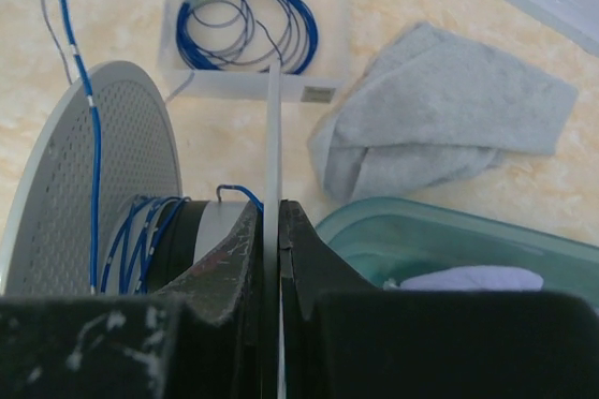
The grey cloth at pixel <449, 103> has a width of 0.159 m.
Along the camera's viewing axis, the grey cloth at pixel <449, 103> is 0.432 m out.
